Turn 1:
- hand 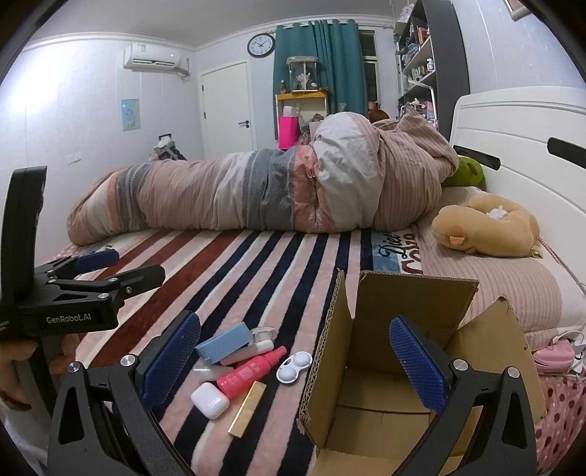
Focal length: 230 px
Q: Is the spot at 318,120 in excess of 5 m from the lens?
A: No
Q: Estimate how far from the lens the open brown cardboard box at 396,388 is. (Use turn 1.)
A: Approximately 0.25 m
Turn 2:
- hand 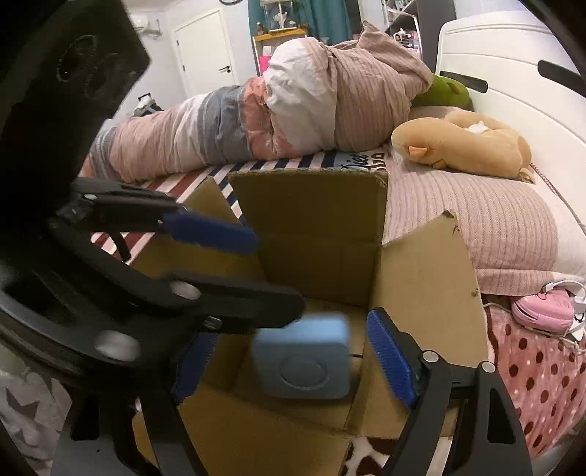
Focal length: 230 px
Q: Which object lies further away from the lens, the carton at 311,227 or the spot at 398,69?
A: The spot at 398,69
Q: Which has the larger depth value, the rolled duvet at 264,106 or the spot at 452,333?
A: The rolled duvet at 264,106
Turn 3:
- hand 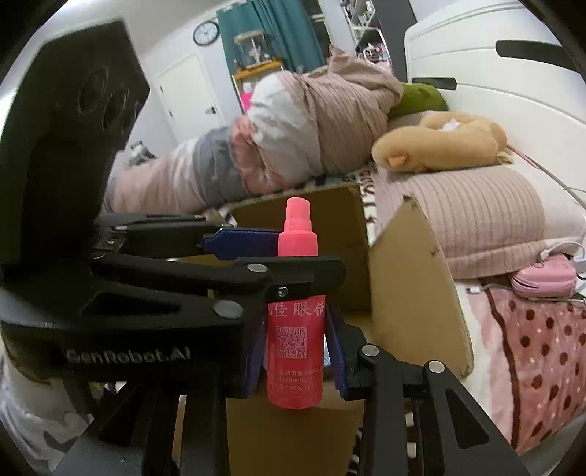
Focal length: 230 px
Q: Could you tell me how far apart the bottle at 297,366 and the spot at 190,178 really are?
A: Approximately 0.69 m
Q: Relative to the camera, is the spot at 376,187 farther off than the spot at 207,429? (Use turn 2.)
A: Yes
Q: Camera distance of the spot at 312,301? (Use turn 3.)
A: Approximately 0.11 m
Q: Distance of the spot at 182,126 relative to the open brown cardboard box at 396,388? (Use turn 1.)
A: Approximately 3.60 m
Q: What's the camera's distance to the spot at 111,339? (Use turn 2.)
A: Approximately 0.03 m
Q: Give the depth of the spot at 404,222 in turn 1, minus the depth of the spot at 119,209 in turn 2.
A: 0.54 m
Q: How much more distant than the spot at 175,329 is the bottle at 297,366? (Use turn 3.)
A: Approximately 0.06 m
